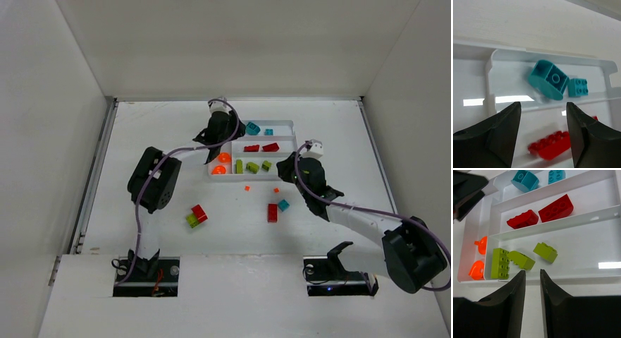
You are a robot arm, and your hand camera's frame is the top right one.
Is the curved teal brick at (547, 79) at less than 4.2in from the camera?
No

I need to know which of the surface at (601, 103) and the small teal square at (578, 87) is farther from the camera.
The surface at (601, 103)

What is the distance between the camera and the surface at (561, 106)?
10.3in

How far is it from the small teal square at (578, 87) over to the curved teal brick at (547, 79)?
3.0in

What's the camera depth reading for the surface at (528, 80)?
9.1in

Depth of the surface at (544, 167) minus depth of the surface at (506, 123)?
4.9in

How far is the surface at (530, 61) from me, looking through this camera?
9.7in

